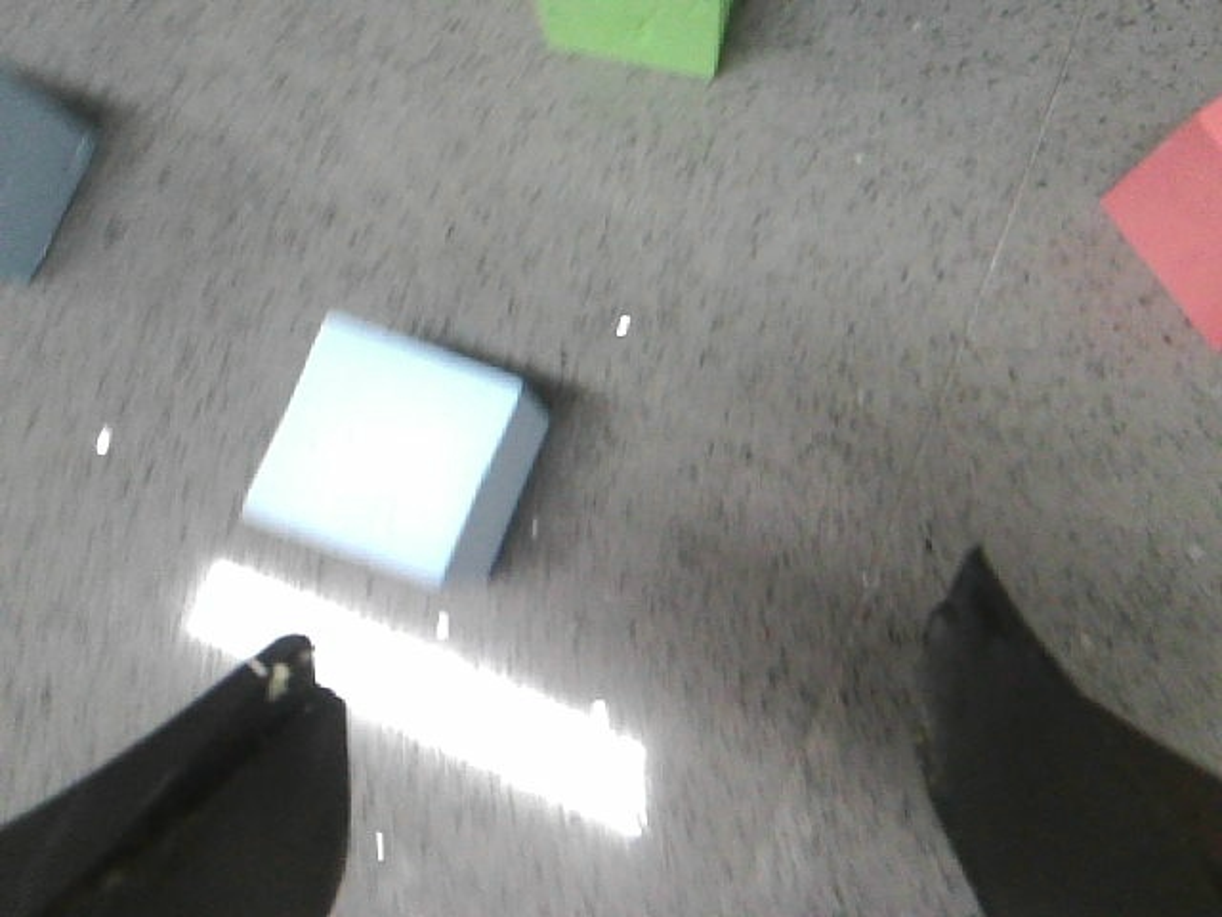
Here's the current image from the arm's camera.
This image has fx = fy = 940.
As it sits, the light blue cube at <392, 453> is 61 mm tall.
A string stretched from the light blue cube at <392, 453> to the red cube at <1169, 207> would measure 238 mm.
